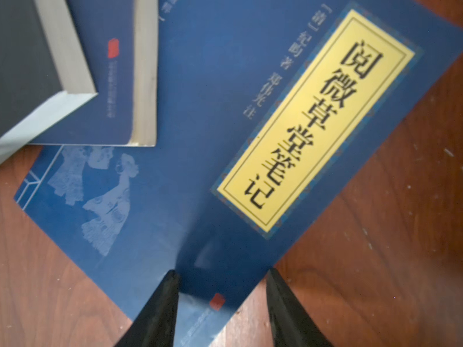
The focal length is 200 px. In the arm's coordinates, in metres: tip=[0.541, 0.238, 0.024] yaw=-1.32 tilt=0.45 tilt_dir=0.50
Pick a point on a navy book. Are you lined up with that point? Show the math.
Navy book: pixel (290, 83)
Where the gripper would land: (228, 279)
Error right in the image: about 0.028 m
Error up in the image: about 0.089 m
Image right, in the arm's axes = (cos(yaw), sin(yaw)) = (cos(-1.32), sin(-1.32)) = (0.248, -0.969)
Image up, in the arm's axes = (-sin(yaw), cos(yaw)) = (0.969, 0.248)
Move = error right * image right + error up * image up = 0.028 * (0.248, -0.969) + 0.089 * (0.969, 0.248) = (0.093, -0.005) m
Goal = tip + move = (0.541, 0.238) + (0.093, -0.005) = (0.634, 0.233) m
Length of the move = sqrt(0.093^2 + (-0.005)^2) = 0.093 m
Lined up (within 0.02 m)? 0.093 >= 0.02, so no
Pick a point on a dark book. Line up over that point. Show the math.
Dark book: pixel (23, 80)
Where the gripper would land: (228, 279)
Error right in the image: about -0.081 m
Error up in the image: about 0.085 m
Image right, in the arm's axes = (cos(yaw), sin(yaw)) = (cos(-1.32), sin(-1.32)) = (0.248, -0.969)
Image up, in the arm's axes = (-sin(yaw), cos(yaw)) = (0.969, 0.248)
Move = error right * image right + error up * image up = -0.081 * (0.248, -0.969) + 0.085 * (0.969, 0.248) = (0.062, 0.100) m
Goal = tip + move = (0.541, 0.238) + (0.062, 0.100) = (0.603, 0.338) m
Length of the move = sqrt(0.062^2 + 0.100^2) = 0.118 m
Lined up before the move (within 0.02 m)? 0.118 >= 0.02, so no
